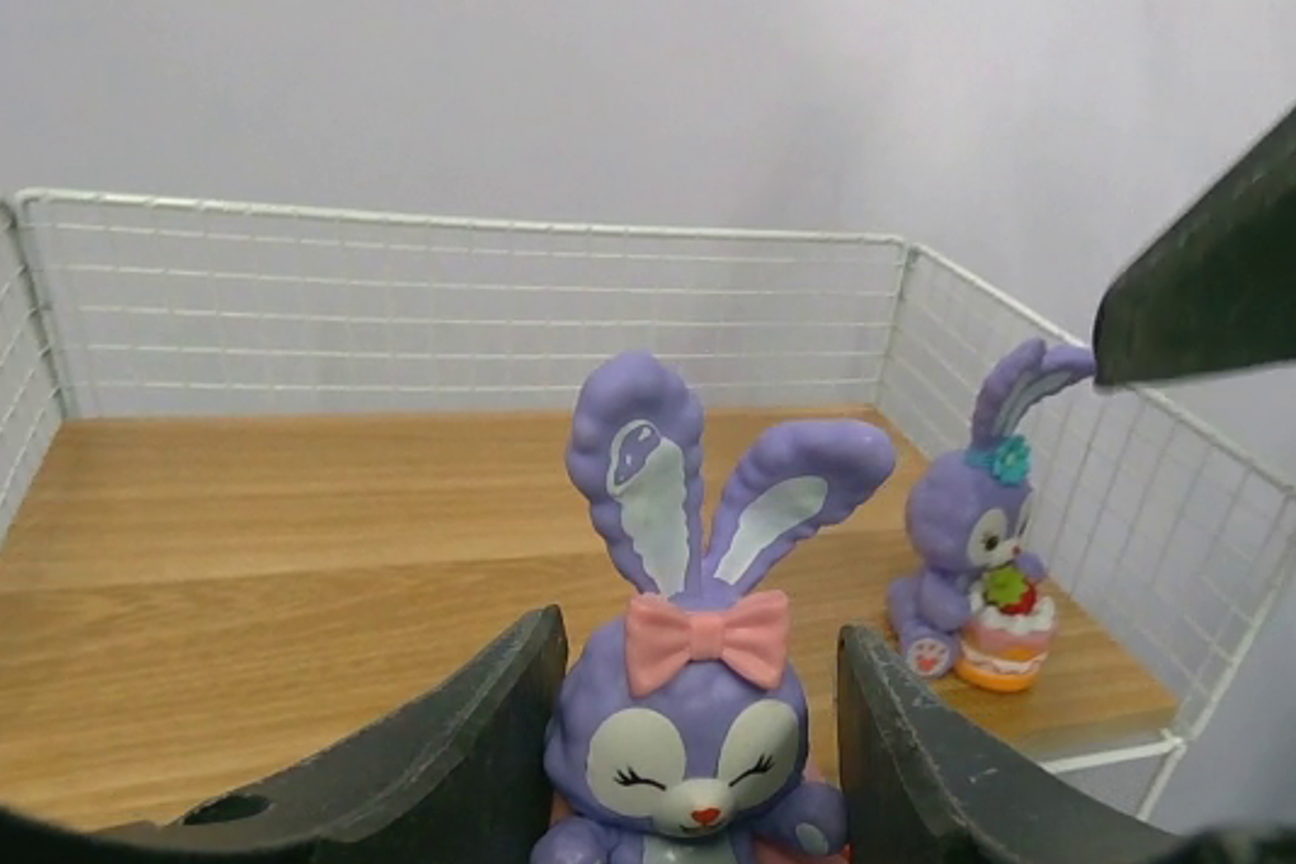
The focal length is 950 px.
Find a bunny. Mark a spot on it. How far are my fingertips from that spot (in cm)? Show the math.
Where the fingertips would meet: pixel (706, 643), depth ~ 14.9 cm
Bunny: pixel (967, 513), depth ~ 23.2 cm
Forward = object depth - fingertip depth = 23.2 - 14.9 = 8.3 cm
Right of the fingertips ~ 6.0 cm
Down from the fingertips ~ -2.2 cm
Distance = sqrt(forward**2 + right**2 + down**2) = sqrt(8.3**2 + 6.0**2 + (-2.2)**2) = 10.5 cm
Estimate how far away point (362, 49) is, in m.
0.450
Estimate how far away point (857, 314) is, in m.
0.378
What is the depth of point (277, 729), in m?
0.201
